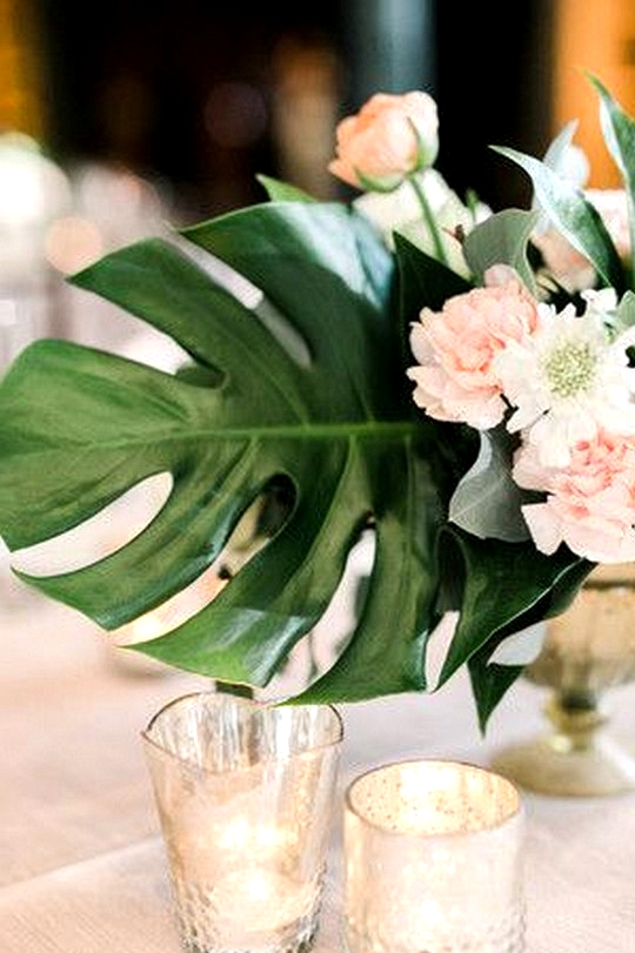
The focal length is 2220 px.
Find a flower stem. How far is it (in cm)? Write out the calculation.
Pixel: (429, 222)
Opposite edges: (413, 175), (448, 267)
Span in the image = √((448 - 413)² + (267 - 175)²) = 98 px
Physical span ≈ 4.3 cm
Distance from the camera = focal length × physical span / span in the image = 2220 × 4.3 / 98 = 97.4 cm
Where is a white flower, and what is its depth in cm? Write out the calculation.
Pixel: (413, 221)
Opposite edges: (355, 199), (470, 230)
Span in the image = √((470 - 355)² + (230 - 199)²) = 119 px
Physical span ≈ 5.4 cm
Distance from the camera = focal length × physical span / span in the image = 2220 × 5.4 / 119 = 100.7 cm
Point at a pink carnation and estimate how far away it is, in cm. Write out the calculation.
Pixel: (469, 351)
Opposite edges: (434, 416), (508, 277)
Span in the image = √((508 - 434)² + (416 - 277)²) = 157 px
Physical span ≈ 6.1 cm
Distance from the camera = focal length × physical span / span in the image = 2220 × 6.1 / 157 = 86.3 cm
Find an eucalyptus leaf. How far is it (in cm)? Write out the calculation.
Pixel: (573, 217)
Opposite edges: (502, 146), (625, 289)
Span in the image = √((625 - 502)² + (289 - 146)²) = 189 px
Physical span ≈ 7.7 cm
Distance from the camera = focal length × physical span / span in the image = 2220 × 7.7 / 189 = 90.4 cm
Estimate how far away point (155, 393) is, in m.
0.93
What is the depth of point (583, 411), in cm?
83.9
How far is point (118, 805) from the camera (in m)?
1.05
